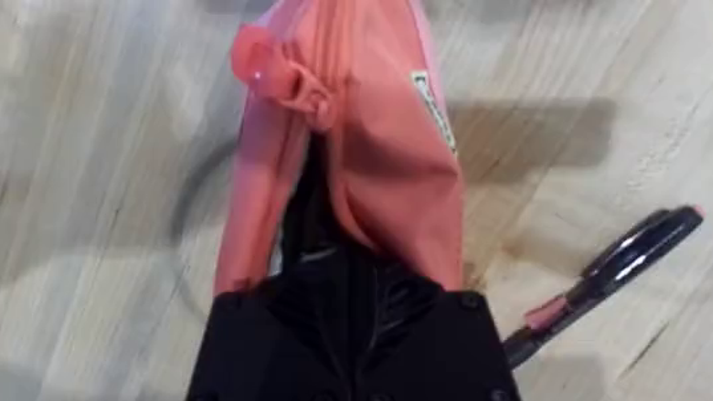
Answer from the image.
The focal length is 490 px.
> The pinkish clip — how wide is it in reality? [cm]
1.7 cm.
